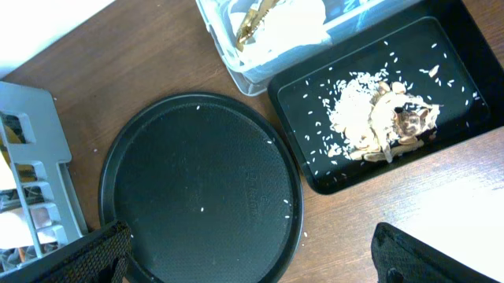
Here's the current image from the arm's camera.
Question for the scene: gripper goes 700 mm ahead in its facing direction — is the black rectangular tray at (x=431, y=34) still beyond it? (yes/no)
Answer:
No.
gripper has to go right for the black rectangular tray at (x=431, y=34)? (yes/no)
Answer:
Yes.
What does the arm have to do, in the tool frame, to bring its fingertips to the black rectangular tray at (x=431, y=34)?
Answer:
258 mm right, 59 mm up, 323 mm forward.
